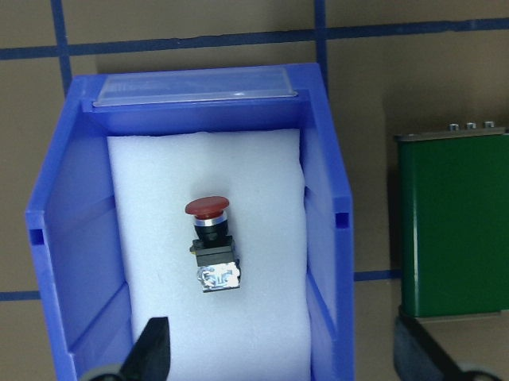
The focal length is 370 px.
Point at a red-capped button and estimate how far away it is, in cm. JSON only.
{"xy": [205, 208], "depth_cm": 31.1}
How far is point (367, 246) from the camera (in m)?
0.373
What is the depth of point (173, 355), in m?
0.358
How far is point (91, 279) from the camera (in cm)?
28.5
